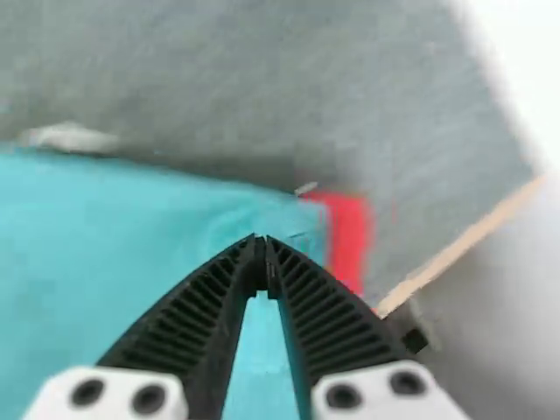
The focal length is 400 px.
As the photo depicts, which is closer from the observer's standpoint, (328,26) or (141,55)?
(141,55)

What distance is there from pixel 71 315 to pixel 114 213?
0.061m

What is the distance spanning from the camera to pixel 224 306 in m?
0.100

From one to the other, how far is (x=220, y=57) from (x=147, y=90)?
0.049m

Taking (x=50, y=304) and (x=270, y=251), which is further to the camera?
(x=50, y=304)

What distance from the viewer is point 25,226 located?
0.674ft

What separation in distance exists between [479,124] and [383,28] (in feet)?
0.352

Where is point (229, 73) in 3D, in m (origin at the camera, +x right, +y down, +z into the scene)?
(-0.028, -0.081, 0.247)

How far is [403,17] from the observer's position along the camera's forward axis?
11.14 inches

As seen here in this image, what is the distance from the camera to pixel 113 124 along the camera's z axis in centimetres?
22.9

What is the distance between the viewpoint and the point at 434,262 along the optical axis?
30.1 cm

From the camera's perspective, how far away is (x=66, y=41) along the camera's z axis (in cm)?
21.9

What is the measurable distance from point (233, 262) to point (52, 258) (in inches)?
5.56

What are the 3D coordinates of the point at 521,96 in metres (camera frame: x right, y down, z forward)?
(0.194, -0.085, 0.314)

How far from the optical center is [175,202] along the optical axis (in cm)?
22.0

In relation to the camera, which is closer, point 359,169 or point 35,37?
point 35,37

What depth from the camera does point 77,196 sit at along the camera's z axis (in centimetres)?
20.8
